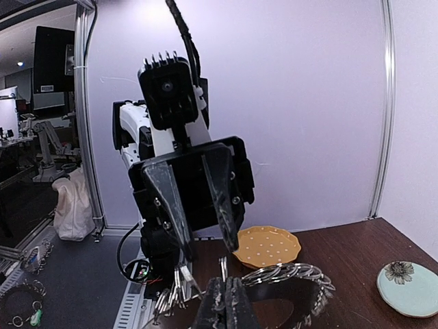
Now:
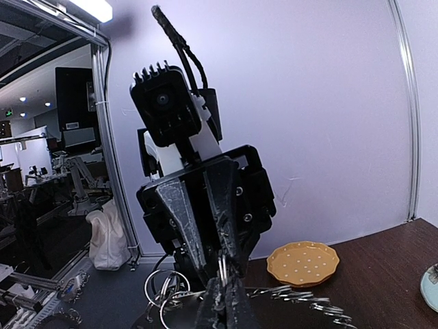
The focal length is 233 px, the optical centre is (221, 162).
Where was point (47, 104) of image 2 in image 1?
[19, 64]
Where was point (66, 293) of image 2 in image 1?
[29, 263]
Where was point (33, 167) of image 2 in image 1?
[0, 129]
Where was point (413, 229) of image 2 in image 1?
[373, 227]
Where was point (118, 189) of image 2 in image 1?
[88, 158]
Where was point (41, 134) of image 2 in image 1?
[10, 95]
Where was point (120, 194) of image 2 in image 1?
[90, 163]
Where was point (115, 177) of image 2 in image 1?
[86, 145]
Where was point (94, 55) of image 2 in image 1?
[78, 18]
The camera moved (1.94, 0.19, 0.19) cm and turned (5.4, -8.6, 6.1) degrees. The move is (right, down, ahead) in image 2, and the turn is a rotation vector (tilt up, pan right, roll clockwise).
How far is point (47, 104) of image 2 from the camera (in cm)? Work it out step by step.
Match in image 1: (19, 64)
Lens distortion: too large to triangulate
Depth ≈ 379.3 cm
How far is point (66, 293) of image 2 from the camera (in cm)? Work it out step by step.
Match in image 1: (29, 263)
Lens distortion: too large to triangulate
Depth ≈ 51.2 cm
